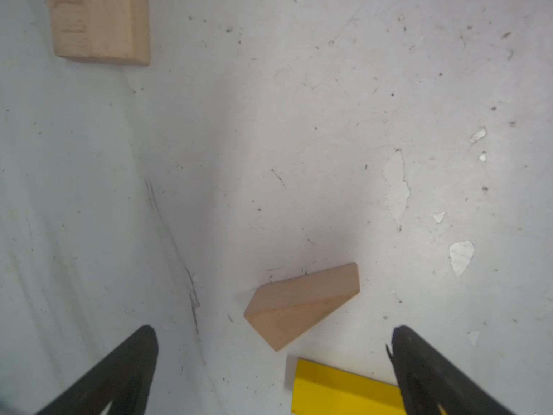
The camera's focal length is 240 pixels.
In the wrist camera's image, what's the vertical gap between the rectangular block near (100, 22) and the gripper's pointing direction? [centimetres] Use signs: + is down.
-11.3
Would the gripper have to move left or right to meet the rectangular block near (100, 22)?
left
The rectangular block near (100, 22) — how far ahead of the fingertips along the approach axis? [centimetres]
10.4
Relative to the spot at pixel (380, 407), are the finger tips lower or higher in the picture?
higher
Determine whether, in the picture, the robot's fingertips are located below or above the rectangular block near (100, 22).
below
